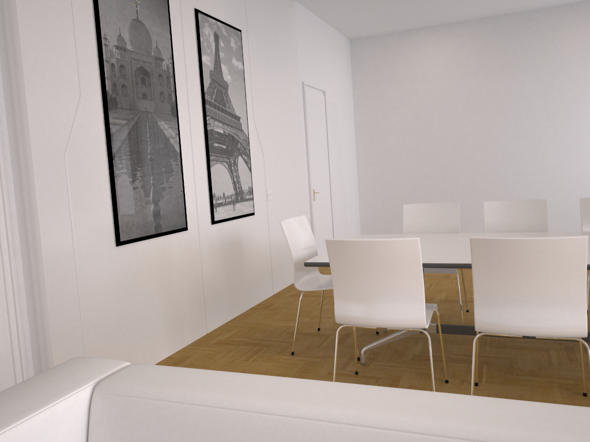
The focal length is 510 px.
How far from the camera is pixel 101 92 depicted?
3.18m

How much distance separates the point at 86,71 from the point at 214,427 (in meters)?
2.68

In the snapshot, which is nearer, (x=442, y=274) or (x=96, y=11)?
(x=96, y=11)

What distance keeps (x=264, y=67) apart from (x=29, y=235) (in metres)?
3.24

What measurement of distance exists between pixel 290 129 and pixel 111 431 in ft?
16.7

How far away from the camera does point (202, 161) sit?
421cm

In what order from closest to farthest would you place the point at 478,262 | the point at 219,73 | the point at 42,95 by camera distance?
1. the point at 478,262
2. the point at 42,95
3. the point at 219,73

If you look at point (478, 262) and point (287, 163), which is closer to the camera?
point (478, 262)

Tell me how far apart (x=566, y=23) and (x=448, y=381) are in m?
6.83

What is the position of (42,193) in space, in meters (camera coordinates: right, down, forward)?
(-1.36, -0.09, 2.75)

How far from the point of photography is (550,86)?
7.82 m

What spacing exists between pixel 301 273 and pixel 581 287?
1911 millimetres

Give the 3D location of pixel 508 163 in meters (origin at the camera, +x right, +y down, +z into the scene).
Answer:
(3.41, -0.75, 8.15)

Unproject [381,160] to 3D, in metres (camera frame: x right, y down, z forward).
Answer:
(1.51, -0.88, 8.93)

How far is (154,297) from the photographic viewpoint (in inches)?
141

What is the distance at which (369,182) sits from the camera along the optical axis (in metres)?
9.05

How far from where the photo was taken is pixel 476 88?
27.0 ft

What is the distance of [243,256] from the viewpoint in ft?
15.7

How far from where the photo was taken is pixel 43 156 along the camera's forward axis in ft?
9.07

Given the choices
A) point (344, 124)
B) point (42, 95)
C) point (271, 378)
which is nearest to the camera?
point (271, 378)

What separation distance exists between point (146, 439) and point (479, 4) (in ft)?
25.6

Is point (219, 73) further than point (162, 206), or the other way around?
point (219, 73)

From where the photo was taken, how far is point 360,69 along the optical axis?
8.92m
